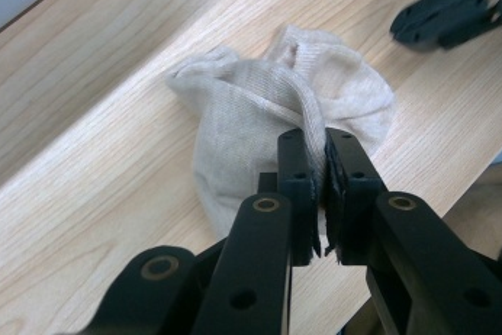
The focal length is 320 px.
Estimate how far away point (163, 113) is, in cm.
15.1
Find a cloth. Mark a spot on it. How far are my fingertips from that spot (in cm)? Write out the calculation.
Where the fingertips would meet: pixel (318, 181), depth ≈ 11.4 cm
Cloth: pixel (272, 100), depth ≈ 11.1 cm
Ahead = object depth - fingertip depth = 11.1 - 11.4 = -0.3 cm
Right of the fingertips ≈ -1.7 cm
Down from the fingertips ≈ -2.9 cm
Straight-line distance = √(ahead² + right² + down²) = √((-0.3)² + (-1.7)² + (-2.9)²) = 3.4 cm
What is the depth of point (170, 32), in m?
0.150
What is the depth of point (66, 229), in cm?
14.3
